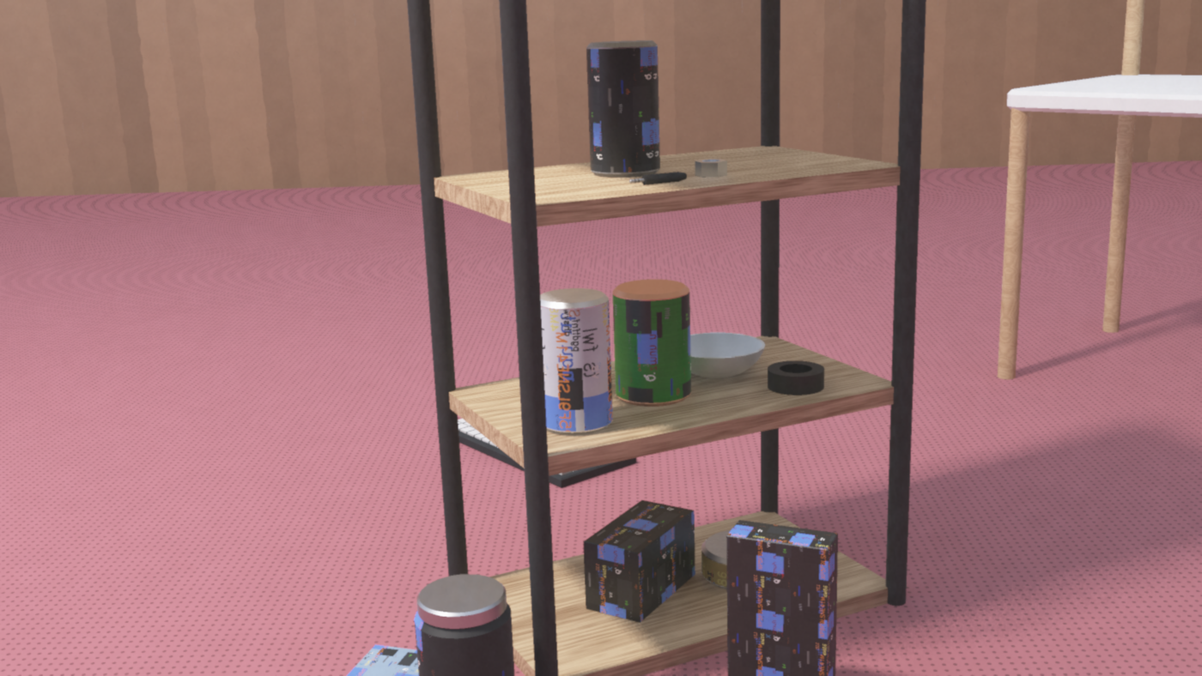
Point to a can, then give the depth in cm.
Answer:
[577, 360], 107.8 cm

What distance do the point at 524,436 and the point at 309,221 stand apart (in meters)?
2.90

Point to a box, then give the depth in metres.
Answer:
[639,560], 1.190 metres

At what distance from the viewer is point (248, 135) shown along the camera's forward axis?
448.6 centimetres

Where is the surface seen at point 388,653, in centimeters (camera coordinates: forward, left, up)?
(114.6, 19.8, -29.4)

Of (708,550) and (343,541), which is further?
(343,541)

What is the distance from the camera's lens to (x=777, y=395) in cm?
119.3

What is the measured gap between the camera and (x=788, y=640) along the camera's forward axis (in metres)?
1.05

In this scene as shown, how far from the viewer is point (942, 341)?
221.9cm

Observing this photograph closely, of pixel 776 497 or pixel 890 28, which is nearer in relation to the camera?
pixel 776 497

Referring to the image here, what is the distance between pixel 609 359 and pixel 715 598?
12.15 inches

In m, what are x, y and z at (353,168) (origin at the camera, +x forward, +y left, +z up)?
(4.509, 0.910, 0.623)

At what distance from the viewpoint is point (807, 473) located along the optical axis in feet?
5.33

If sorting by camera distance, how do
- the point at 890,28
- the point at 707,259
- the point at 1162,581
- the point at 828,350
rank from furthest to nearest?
the point at 890,28, the point at 707,259, the point at 828,350, the point at 1162,581

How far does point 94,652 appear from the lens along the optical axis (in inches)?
48.14

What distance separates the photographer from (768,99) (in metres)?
1.33

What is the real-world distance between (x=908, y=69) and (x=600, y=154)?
292 millimetres

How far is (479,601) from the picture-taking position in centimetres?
100.9

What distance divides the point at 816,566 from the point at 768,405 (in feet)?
0.62
